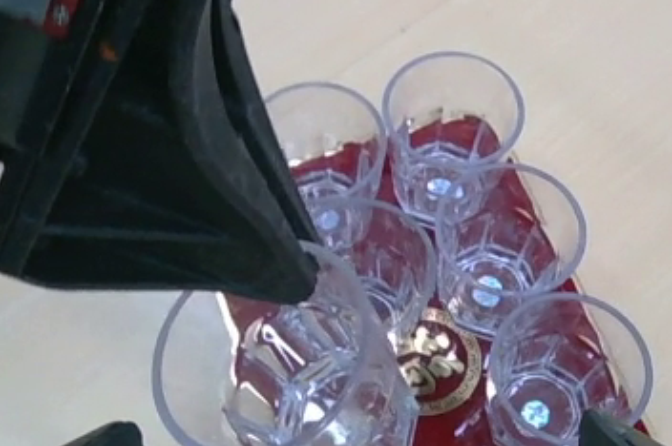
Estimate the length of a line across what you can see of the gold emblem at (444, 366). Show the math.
True size ≈ 4.6 cm
Endpoints: (421, 318), (462, 402)
Size in the image = sqrt((462 - 421)^2 + (402 - 318)^2) = 93 px
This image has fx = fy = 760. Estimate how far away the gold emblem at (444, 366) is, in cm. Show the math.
Distance from the camera = focal length * true size / size in the image = 760 * 4.6 / 93 = 37.6 cm
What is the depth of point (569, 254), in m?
0.39
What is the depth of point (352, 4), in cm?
45.2
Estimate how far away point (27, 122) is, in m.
0.13
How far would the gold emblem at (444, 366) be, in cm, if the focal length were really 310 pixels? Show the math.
Distance from the camera = focal length * true size / size in the image = 310 * 4.6 / 93 = 15.3 cm
